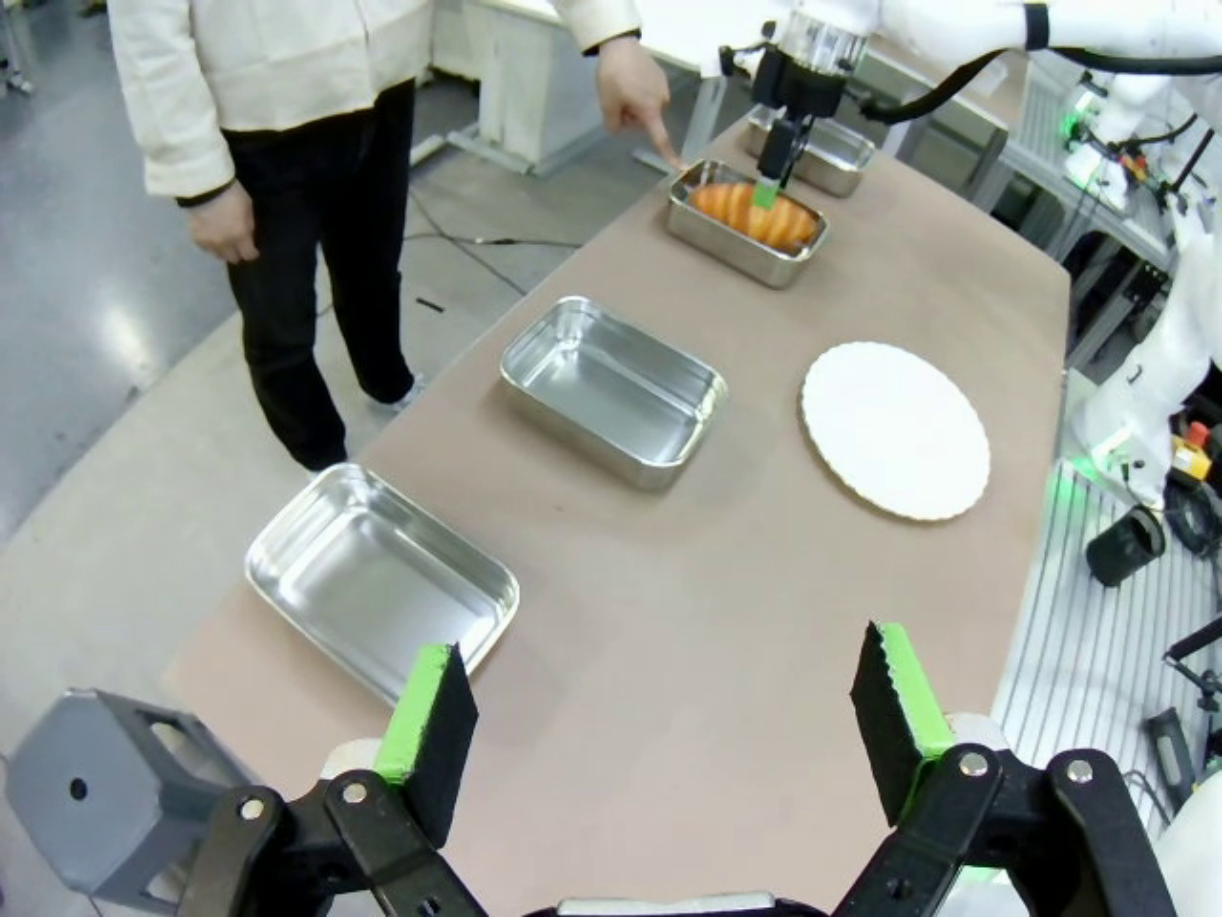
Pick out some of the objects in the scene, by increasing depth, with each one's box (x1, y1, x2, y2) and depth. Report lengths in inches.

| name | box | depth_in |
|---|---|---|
| rectangular metal tray | [246, 464, 519, 703] | 20.5 |
| rectangular metal tray | [502, 296, 727, 489] | 25.4 |
| white round plate | [802, 342, 991, 522] | 27.0 |
| rectangular metal tray | [666, 160, 829, 288] | 29.4 |
| croissant | [689, 183, 815, 254] | 30.0 |
| black cylindrical cup | [1086, 506, 1167, 586] | 30.2 |
| rectangular metal tray | [747, 105, 876, 197] | 38.2 |

